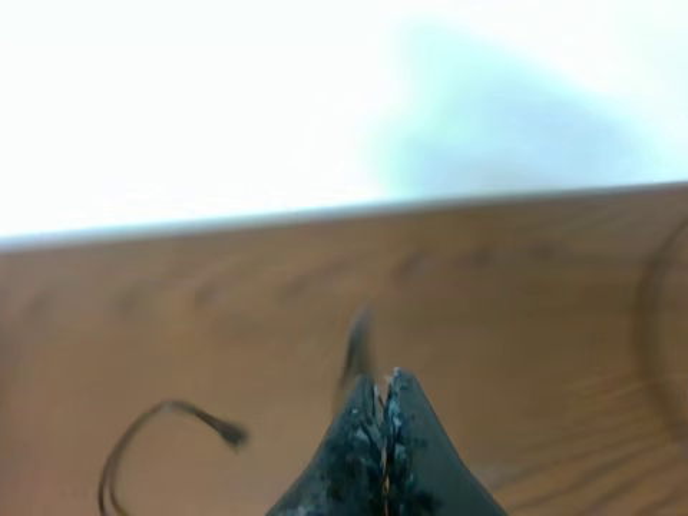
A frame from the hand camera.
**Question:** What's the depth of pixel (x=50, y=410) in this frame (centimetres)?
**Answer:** The depth is 54.4 cm.

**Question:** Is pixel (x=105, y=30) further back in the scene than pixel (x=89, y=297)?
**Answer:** no

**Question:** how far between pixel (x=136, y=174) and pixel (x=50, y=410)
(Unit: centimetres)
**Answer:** Roughly 28.7 cm in a straight line.

